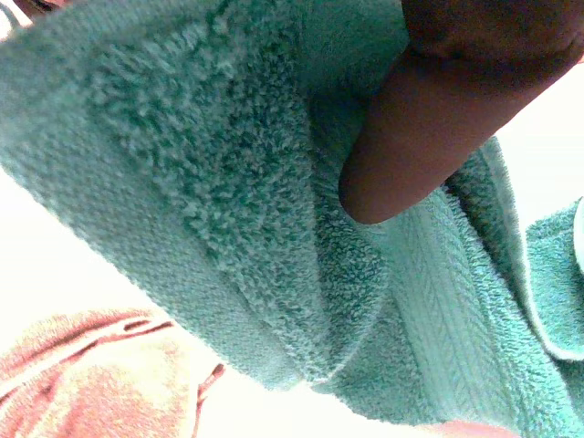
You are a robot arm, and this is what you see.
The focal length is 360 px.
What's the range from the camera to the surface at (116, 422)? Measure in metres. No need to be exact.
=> 0.29
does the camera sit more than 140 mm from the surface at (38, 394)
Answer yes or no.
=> yes
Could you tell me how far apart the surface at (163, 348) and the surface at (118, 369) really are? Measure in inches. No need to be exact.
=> 2
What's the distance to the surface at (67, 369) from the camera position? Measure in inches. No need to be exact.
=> 13
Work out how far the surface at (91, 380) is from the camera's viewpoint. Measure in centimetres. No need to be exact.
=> 31
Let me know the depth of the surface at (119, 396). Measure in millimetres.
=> 306
